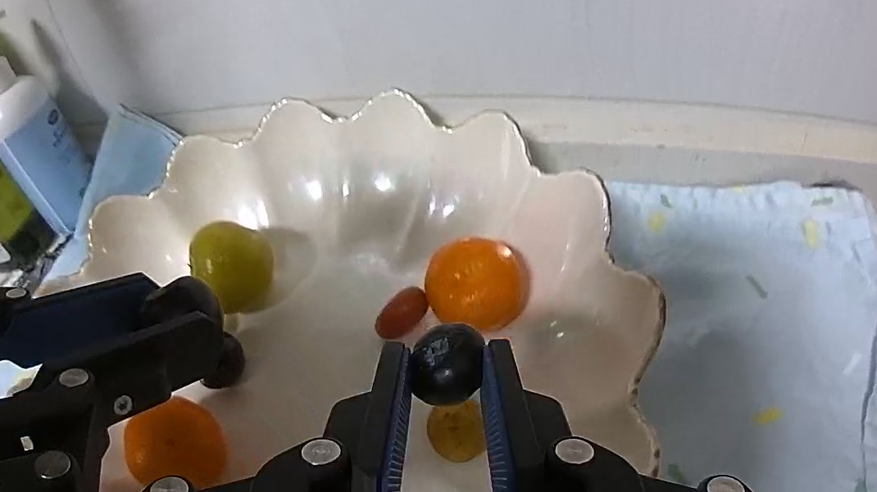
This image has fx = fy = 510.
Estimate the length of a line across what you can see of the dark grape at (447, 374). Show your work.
True size ≈ 2.0 cm
Edges: (447, 324), (447, 406)
Size in the image = 406 - 324 = 82 px
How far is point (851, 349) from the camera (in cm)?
19.0
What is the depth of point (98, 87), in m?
0.297
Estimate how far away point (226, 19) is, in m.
0.253
